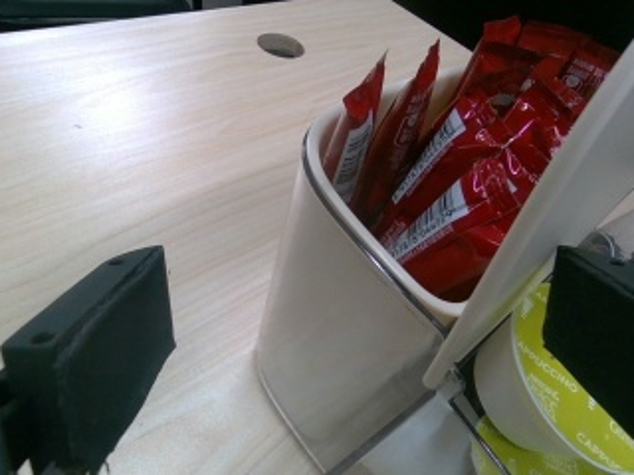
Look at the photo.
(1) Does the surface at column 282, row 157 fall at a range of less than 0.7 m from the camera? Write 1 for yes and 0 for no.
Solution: 1
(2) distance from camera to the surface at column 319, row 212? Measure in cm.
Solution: 11.4 cm.
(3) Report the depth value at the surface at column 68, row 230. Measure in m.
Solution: 0.242 m.
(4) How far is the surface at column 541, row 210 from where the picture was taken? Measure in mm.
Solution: 68 mm.
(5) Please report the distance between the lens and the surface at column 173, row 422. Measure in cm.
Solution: 19.2 cm.
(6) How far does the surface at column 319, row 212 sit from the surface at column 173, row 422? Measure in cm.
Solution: 13.6 cm.
